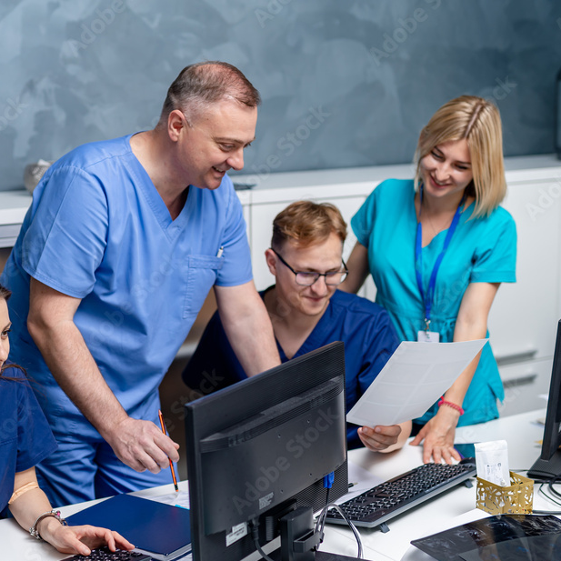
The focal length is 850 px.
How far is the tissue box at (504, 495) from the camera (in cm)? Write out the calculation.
Edge pixels: (476, 493), (533, 493)
Actual size ≈ 10.9 cm
Size in the image = 533 - 476 = 57 px
Distance = focal length · actual size / size in the image = 850 · 10.9 / 57 = 162.5 cm
